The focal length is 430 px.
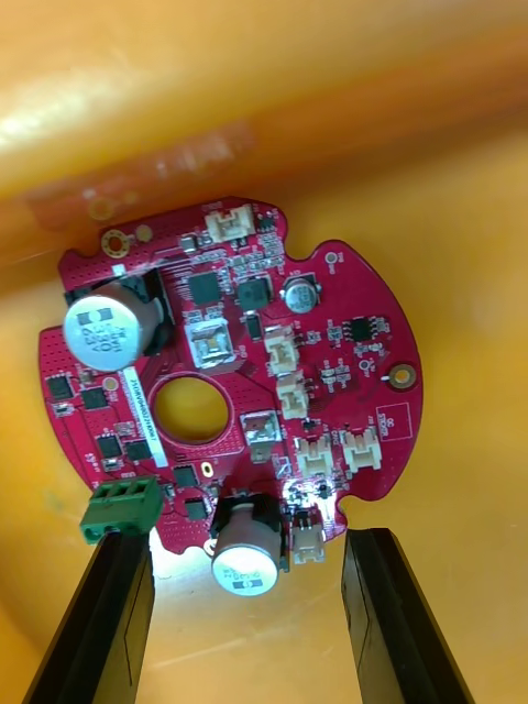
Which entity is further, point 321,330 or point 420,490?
point 420,490

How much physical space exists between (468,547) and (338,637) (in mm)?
53

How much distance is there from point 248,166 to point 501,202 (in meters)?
0.061

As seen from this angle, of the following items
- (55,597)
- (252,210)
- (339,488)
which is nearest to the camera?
(252,210)

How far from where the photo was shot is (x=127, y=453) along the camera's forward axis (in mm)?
110

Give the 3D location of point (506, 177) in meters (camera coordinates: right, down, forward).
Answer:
(0.060, -0.039, 0.101)

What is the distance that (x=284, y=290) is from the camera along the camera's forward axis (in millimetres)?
92

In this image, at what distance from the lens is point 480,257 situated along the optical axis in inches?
4.19

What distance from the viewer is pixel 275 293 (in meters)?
0.092

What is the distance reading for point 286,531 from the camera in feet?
0.366

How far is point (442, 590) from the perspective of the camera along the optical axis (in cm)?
14.0

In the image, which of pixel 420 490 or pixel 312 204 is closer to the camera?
pixel 312 204

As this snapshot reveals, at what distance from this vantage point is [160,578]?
13.1 cm

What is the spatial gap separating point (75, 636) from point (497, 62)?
0.141 m

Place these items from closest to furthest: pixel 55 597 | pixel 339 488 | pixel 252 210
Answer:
pixel 252 210 < pixel 339 488 < pixel 55 597

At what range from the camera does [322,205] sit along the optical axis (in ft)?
0.328

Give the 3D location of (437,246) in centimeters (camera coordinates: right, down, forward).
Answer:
(4.5, -2.3, 10.5)

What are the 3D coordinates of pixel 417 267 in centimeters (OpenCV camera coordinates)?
(4.0, -1.8, 10.6)

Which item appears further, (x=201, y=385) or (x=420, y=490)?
(x=420, y=490)

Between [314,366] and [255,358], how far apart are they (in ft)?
0.044

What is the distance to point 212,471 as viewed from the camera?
0.110 meters

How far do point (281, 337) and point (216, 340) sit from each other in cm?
1.6

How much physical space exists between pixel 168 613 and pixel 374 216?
13.3cm
